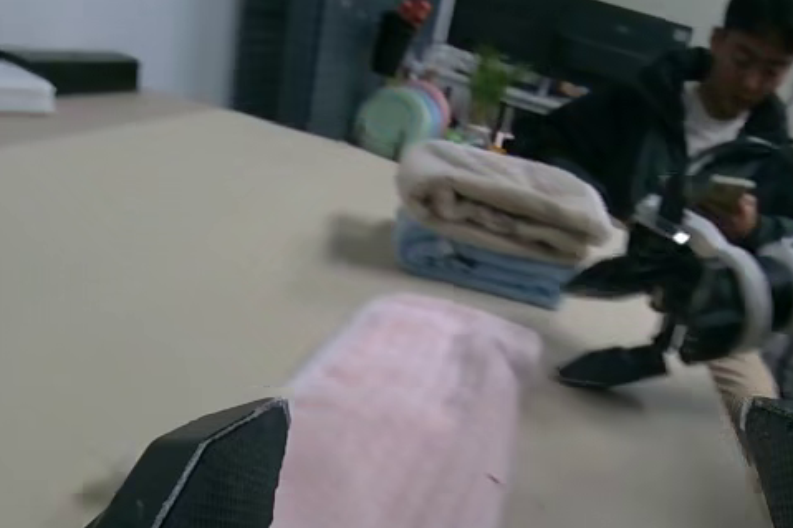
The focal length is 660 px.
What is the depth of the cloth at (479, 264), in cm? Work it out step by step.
True span: about 3.2 cm
Endpoints: (472, 288), (485, 249)
Span in pixels = sqrt((485 - 472)^2 + (288 - 249)^2) = 41 px
Depth = focal length * true span / span in pixels = 660 * 3.2 / 41 = 51.5 cm
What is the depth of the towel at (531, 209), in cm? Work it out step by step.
True span: about 16.6 cm
Endpoints: (396, 178), (612, 228)
Span in pixels = sqrt((612 - 396)^2 + (228 - 178)^2) = 222 px
Depth = focal length * true span / span in pixels = 660 * 16.6 / 222 = 49.4 cm
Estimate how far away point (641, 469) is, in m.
0.34
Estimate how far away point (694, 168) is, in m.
0.39
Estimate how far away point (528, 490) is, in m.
0.29
